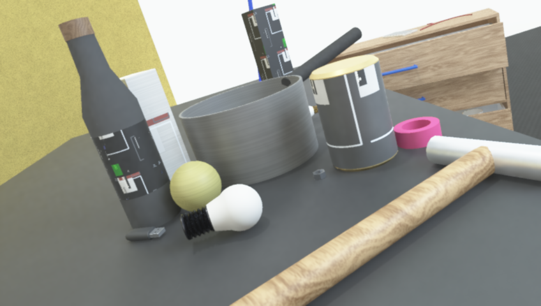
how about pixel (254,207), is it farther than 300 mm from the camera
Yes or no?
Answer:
yes
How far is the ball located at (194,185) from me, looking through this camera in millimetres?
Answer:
430 mm.
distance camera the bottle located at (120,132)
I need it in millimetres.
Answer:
Close to 423 mm.
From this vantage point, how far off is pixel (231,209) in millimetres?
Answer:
363 mm.
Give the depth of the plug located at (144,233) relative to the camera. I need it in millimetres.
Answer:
Estimated at 426 mm.
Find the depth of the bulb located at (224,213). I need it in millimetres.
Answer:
It's roughly 366 mm from the lens.
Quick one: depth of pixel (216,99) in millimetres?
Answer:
It's 614 mm away.
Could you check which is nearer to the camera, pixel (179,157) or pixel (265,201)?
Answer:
Pixel (265,201) is closer to the camera.
